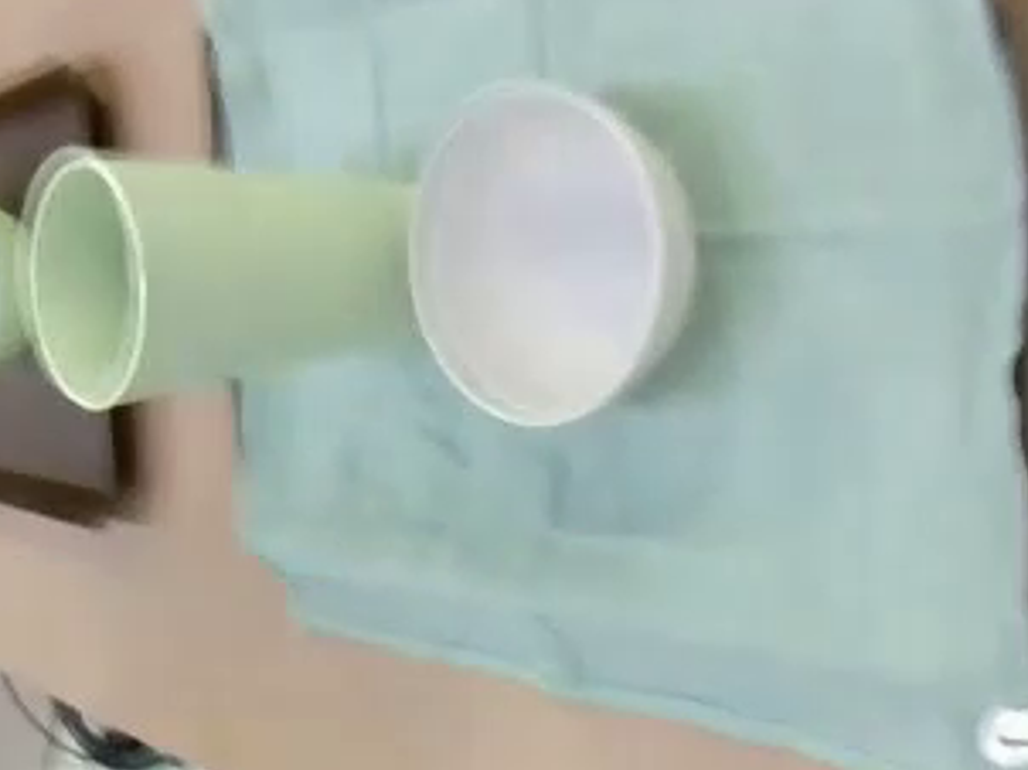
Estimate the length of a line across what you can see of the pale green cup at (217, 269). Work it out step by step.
True span ≈ 7.4 cm
Edge pixels: (217, 168), (217, 379)
Apparent span = 379 − 168 = 211 px
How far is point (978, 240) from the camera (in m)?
0.331
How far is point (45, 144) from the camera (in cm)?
76.3
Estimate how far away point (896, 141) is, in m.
0.347
